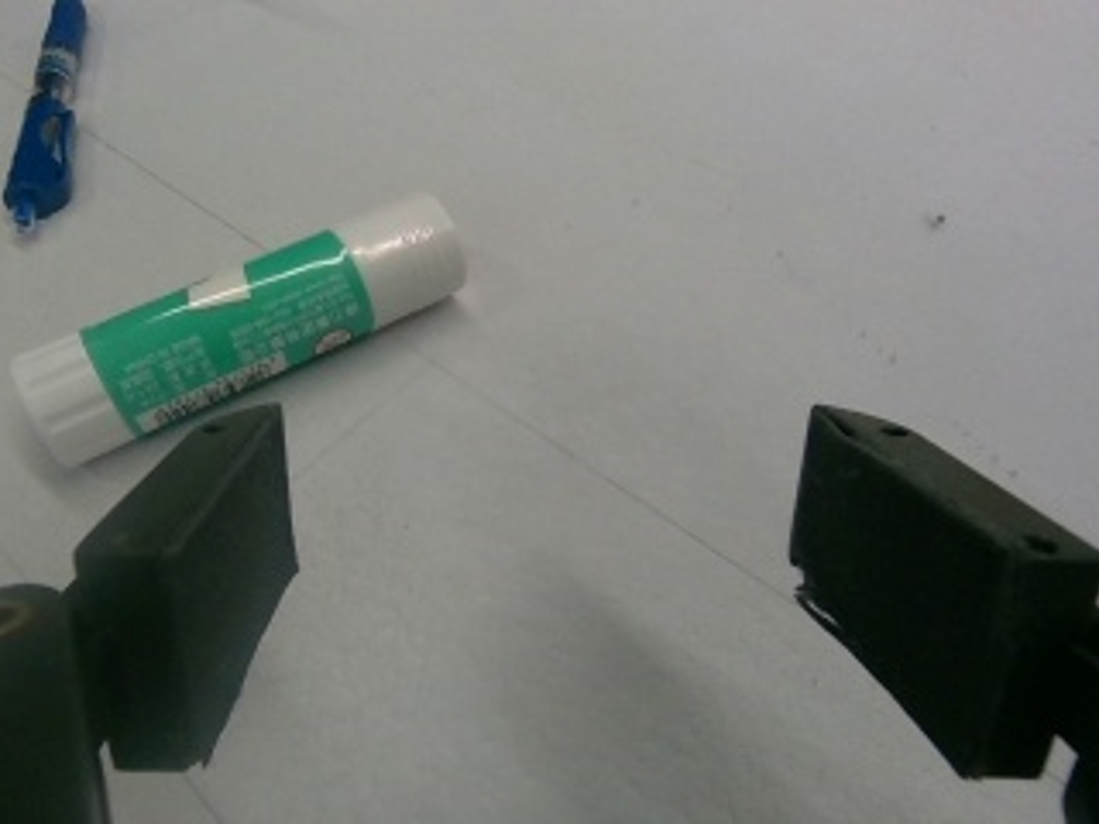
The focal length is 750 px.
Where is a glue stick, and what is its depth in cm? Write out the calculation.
Pixel: (115, 382)
Edge pixels: (32, 416), (454, 242)
Size in pixels = √((454 − 32)² + (416 − 242)²) = 456 px
Physical size ≈ 9.5 cm
Distance from the camera = focal length × physical size / size in pixels = 750 × 9.5 / 456 = 15.6 cm
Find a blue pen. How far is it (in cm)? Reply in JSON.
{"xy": [39, 176], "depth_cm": 21.0}
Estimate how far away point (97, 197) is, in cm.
21.9
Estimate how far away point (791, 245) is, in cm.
20.0
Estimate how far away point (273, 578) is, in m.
0.095
